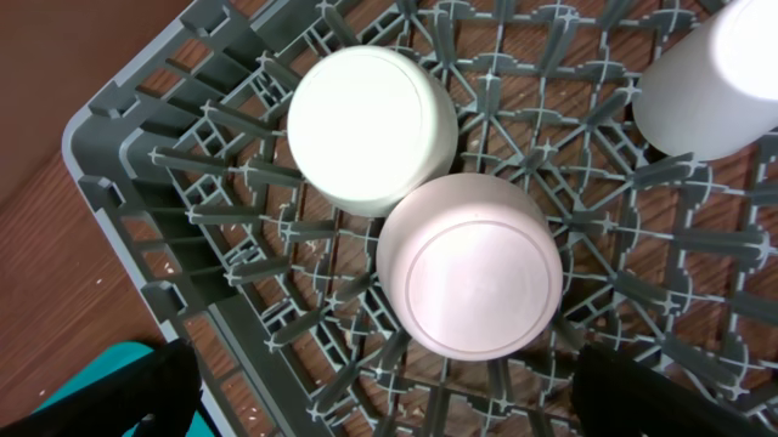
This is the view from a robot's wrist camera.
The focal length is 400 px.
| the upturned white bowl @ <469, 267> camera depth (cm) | 21.8 |
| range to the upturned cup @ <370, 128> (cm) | 23.9 |
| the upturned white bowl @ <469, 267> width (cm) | 9.9 |
